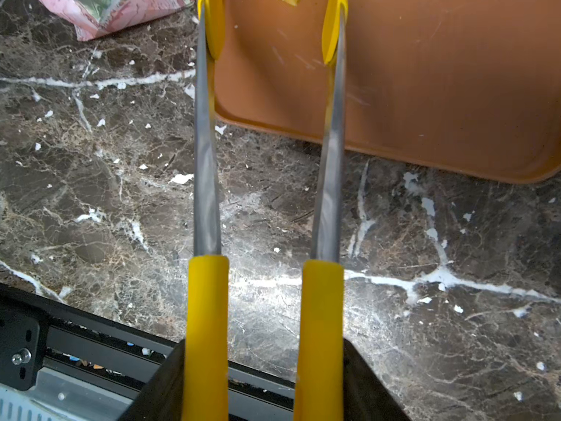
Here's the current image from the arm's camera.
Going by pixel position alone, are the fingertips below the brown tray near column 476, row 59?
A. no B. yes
B
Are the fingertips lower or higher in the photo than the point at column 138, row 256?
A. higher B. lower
B
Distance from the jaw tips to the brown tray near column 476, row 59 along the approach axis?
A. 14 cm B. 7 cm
A
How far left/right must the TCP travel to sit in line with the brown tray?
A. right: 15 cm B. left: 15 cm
A
